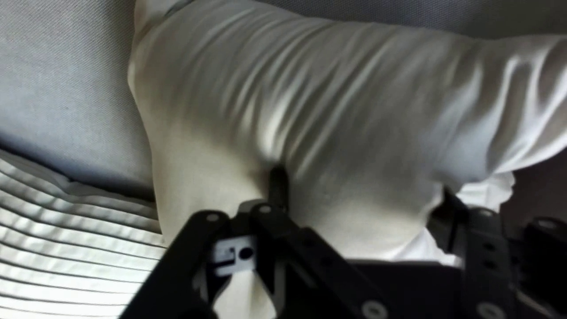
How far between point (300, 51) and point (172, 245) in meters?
0.103

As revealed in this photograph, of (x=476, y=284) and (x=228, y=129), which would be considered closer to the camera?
(x=476, y=284)

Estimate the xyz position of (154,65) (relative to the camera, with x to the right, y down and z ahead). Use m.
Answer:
(-0.074, -0.053, 0.183)

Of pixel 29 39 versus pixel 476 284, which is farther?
pixel 29 39

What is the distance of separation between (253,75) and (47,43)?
214mm

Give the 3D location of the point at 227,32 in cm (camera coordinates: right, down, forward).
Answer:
(-3.1, -6.7, 17.1)

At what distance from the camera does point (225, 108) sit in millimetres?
162

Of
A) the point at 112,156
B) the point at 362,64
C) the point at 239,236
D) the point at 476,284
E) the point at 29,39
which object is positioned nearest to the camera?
the point at 476,284

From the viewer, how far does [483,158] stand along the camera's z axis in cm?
13.1

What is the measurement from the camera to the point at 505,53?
0.430 feet

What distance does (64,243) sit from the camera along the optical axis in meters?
0.299

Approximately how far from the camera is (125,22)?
247 mm

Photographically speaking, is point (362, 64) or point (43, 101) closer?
point (362, 64)

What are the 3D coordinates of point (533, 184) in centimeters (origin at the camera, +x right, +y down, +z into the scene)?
(18.9, 1.9, 24.8)

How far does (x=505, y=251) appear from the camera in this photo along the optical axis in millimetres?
92

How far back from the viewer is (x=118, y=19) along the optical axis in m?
0.246

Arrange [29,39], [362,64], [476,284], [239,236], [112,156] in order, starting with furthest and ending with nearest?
[112,156] > [29,39] > [362,64] > [239,236] > [476,284]

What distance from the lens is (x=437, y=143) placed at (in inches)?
5.16

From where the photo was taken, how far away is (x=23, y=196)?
0.983ft

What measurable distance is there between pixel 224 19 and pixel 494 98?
13.5cm

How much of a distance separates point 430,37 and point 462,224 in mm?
83

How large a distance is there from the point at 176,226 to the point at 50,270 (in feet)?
0.572

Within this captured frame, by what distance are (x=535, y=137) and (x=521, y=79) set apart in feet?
0.076
